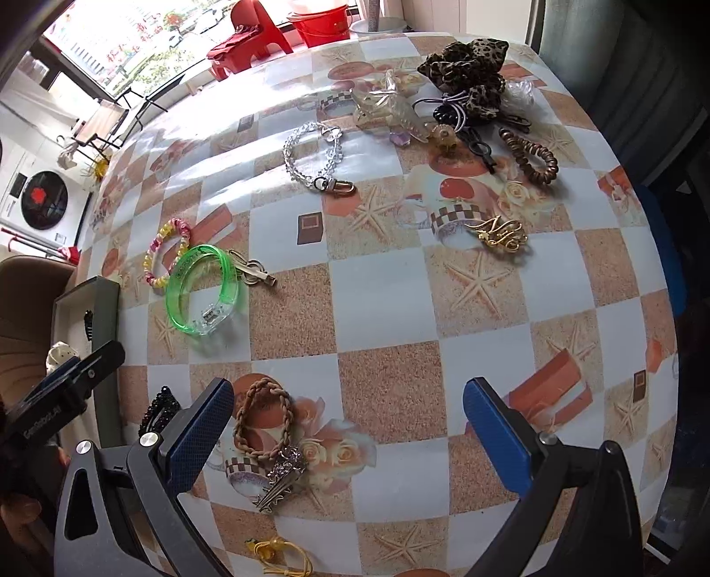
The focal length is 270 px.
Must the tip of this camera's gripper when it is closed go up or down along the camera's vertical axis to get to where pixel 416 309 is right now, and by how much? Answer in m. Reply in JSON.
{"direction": "up", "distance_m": 0.032}

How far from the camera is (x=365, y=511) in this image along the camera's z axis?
0.151m

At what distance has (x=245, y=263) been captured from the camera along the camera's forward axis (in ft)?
0.683

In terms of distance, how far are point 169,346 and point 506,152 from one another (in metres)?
0.349

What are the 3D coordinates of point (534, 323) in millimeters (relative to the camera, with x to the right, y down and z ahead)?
(127, 14, 154)

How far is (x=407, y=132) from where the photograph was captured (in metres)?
0.203

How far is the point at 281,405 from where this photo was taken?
17.3cm

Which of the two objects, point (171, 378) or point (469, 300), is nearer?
point (469, 300)

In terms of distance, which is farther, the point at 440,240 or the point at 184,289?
the point at 184,289

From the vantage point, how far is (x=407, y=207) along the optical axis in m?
0.189

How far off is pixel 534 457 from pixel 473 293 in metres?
0.127

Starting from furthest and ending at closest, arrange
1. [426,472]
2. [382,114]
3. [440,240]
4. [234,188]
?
[234,188]
[382,114]
[440,240]
[426,472]

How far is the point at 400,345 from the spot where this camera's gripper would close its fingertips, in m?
0.054

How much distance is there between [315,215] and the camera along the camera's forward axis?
0.667ft

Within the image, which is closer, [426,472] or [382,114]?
[426,472]

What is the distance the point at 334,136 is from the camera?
0.216m

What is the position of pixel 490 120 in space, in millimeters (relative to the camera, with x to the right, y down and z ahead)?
(119, -153, 167)

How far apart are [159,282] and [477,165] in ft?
1.008

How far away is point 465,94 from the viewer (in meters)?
0.176

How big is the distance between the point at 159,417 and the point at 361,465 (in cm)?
18.7

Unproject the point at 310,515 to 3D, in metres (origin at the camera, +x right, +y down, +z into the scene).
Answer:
(-0.028, 0.158, 0.157)

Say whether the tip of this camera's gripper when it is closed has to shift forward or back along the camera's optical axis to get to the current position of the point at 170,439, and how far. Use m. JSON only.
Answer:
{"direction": "back", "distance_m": 0.065}

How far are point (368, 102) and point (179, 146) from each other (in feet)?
0.854

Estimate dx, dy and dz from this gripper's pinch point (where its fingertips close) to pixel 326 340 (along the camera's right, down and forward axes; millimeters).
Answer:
(-16, -11, 53)

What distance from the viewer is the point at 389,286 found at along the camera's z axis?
0.592 feet

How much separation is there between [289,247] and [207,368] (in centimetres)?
11.8

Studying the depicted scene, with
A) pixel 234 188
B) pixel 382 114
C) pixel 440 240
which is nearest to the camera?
pixel 440 240
